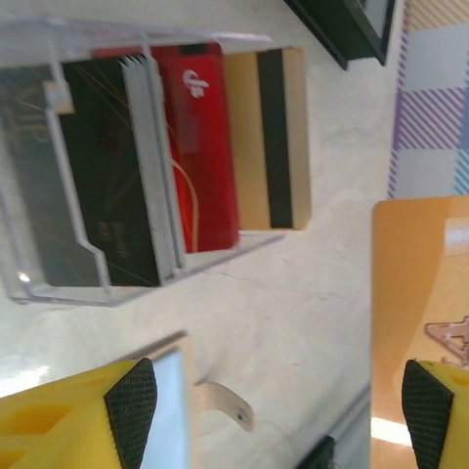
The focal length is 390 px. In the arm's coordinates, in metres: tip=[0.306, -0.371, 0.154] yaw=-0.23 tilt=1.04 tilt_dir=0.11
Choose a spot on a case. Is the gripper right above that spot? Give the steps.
Case: pixel (18, 265)
Spot straight below the gripper: (13, 292)
Gap right in the image ≈ 0.004 m
Gap up in the image ≈ 0.011 m
Image right, in the arm's axes = (cos(yaw), sin(yaw)) = (cos(-0.23), sin(-0.23)) = (0.974, -0.228)
Image up, in the arm's axes = (-sin(yaw), cos(yaw)) = (0.228, 0.974)
Move = gap right * image right + gap up * image up = 0.004 * (0.974, -0.228) + 0.011 * (0.228, 0.974) = (0.006, 0.010) m
Target = tip + move = (0.306, -0.371) + (0.006, 0.010) = (0.312, -0.361) m
Distance to move = sqrt(0.006^2 + 0.010^2) = 0.012 m
Lined up (within 0.02 m)? 0.012 < 0.02, so yes
